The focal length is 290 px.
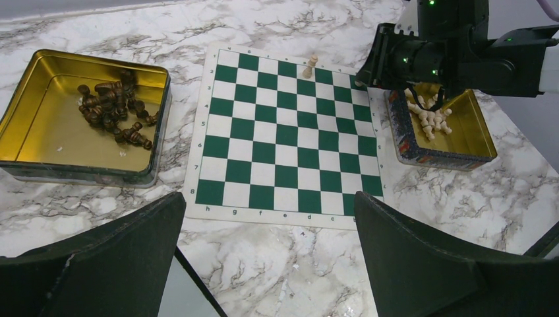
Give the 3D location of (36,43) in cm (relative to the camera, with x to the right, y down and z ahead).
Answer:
(-38.5, -18.6, 44.3)

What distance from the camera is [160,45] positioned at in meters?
0.498

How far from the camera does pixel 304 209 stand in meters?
0.431

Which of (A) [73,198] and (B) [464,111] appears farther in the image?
(B) [464,111]

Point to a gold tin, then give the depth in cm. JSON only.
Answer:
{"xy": [401, 132], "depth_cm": 51.0}

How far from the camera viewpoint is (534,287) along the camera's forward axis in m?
0.048

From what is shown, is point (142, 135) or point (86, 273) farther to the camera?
point (142, 135)

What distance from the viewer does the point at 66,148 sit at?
0.381 meters

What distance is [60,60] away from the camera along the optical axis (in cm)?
39.7

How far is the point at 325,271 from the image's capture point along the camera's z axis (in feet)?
1.313

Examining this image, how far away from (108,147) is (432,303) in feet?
1.415

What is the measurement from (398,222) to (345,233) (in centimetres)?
34.8

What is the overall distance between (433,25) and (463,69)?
0.218 ft

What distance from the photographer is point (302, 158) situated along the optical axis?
1.534 feet

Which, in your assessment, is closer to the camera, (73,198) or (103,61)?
(73,198)

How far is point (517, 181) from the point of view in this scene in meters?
0.571

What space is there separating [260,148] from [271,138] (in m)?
0.028

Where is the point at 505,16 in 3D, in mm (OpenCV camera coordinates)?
(495, -322, 628)
